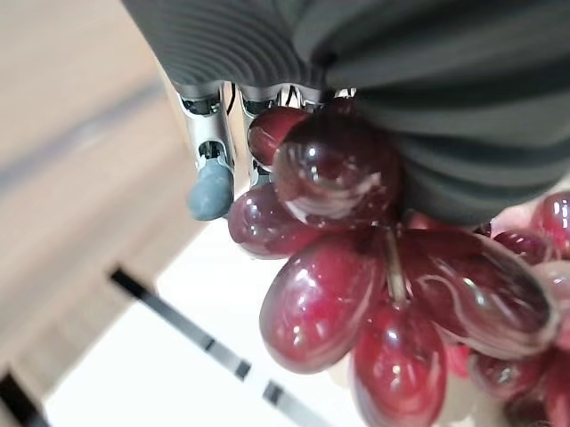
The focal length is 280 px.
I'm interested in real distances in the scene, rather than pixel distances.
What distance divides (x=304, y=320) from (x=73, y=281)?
0.170 meters

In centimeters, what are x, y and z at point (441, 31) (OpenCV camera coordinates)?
(2.1, -2.8, 3.9)

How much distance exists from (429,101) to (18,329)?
0.221 metres

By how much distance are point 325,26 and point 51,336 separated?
19.9cm

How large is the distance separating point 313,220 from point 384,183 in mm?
19

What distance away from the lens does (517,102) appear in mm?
43

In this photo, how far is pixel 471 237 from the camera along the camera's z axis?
0.241 feet

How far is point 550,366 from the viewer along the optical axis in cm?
9.6

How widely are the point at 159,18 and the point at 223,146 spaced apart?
0.061 m

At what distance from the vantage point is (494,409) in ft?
0.410

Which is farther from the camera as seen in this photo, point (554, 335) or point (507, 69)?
point (554, 335)

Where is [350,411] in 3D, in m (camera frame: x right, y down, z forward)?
(0.027, 0.083, 0.128)

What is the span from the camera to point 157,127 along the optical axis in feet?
0.639

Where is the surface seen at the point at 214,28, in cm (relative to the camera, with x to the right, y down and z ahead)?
(-1.7, -4.5, 6.1)

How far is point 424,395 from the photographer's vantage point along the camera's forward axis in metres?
0.078

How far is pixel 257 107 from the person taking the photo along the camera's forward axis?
114mm

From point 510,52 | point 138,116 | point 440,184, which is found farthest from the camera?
point 138,116

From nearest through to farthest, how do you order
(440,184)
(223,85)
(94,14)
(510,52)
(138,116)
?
(510,52), (440,184), (223,85), (94,14), (138,116)

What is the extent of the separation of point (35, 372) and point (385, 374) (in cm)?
17.6

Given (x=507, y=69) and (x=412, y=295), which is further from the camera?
(x=412, y=295)

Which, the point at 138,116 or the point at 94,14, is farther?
the point at 138,116

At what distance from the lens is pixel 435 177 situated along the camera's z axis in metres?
0.062

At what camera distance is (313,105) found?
0.370ft
